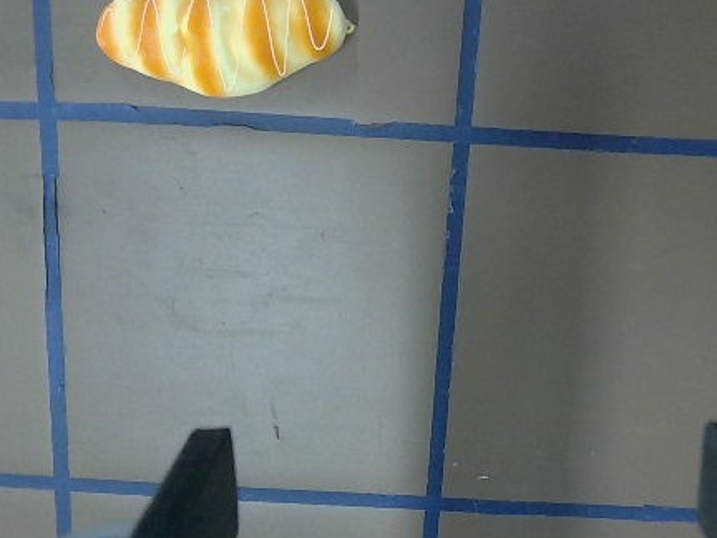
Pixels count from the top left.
[INFO] the spot at pixel (198, 322) range from camera: 489 mm.
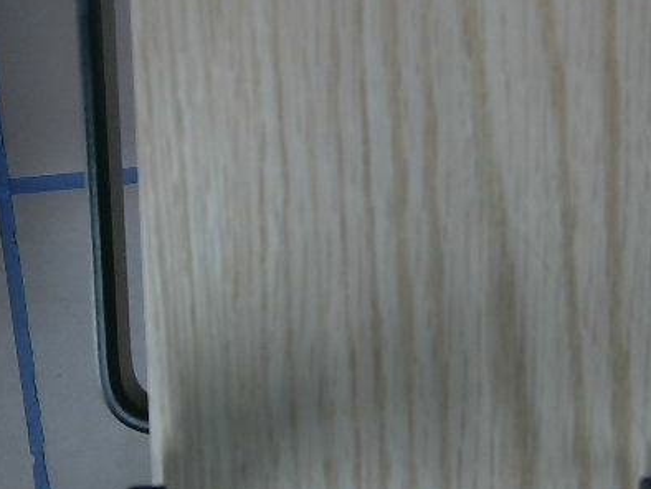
[INFO] the spot at pixel (291, 253) range from camera: 159 mm.
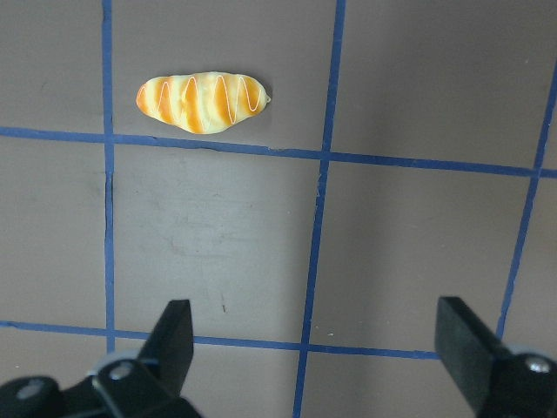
[INFO] the spot at pixel (231, 53) range from camera: 430 mm.
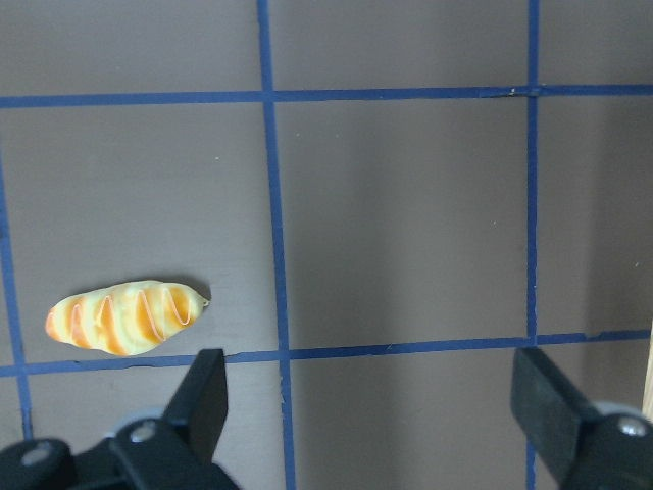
[INFO] the spot at pixel (335, 184) range from camera: 436 mm.
